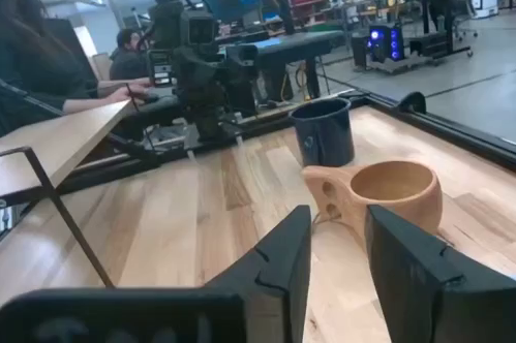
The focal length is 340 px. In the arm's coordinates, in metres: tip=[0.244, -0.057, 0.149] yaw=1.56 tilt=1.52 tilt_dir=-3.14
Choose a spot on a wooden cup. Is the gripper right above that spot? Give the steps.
Wooden cup: at (397, 184)
Going straight down, the gripper lands: below the image
Error right in the image ≈ 0.071 m
Error up in the image ≈ 0.233 m
Image right, in the arm's axes = (cos(yaw), sin(yaw)) = (cos(1.56), sin(1.56)) = (0.011, 1.000)
Image up, in the arm's axes = (-sin(yaw), cos(yaw)) = (-1.000, 0.011)
Move = error right * image right + error up * image up = 0.071 * (0.011, 1.000) + 0.233 * (-1.000, 0.011) = (-0.232, 0.074) m
Target = tip + move = (0.244, -0.057) + (-0.232, 0.074) = (0.012, 0.017) m
Length of the move = sqrt((-0.232)^2 + 0.074^2) = 0.244 m
Lined up (within 0.02 m)? 0.244 >= 0.02, so no
